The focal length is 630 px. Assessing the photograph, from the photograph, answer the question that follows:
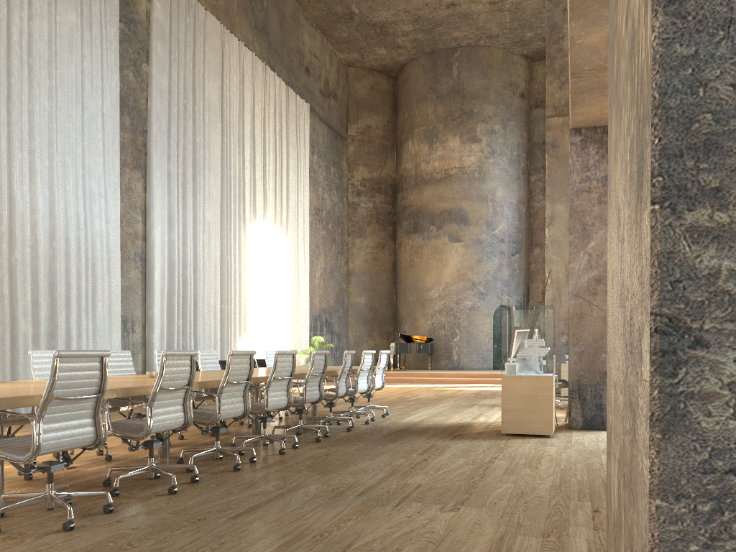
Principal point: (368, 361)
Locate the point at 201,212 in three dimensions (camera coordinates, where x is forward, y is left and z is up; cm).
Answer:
(1404, 370, 331)

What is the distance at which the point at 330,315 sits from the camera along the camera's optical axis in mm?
21920

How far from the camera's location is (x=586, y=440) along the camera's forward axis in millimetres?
7154

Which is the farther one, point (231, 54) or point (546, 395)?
point (231, 54)

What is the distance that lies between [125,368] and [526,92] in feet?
67.2

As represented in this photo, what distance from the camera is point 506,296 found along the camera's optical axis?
876 inches

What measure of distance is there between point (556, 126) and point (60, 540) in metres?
14.4

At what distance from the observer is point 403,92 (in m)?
23.4

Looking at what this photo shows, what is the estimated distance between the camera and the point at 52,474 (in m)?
3.79

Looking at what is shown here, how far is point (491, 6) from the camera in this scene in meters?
19.3

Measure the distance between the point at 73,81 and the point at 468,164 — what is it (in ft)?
47.1

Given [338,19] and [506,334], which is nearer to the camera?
[338,19]

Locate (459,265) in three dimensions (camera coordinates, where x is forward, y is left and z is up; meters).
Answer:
(22.02, -3.19, 3.34)

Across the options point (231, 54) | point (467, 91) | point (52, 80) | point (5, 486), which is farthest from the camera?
point (467, 91)

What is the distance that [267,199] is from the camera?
16.9m

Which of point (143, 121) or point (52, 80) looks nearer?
point (52, 80)

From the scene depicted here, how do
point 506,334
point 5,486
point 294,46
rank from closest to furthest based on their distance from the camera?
point 5,486, point 294,46, point 506,334

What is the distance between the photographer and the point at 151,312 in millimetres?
12426

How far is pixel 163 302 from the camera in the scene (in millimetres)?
12696

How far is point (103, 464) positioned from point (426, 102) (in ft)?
66.0

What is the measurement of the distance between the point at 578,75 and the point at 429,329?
52.8 ft

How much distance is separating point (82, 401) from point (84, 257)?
7.78 m

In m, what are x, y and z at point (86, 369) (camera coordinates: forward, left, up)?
(3.76, 1.68, -0.05)
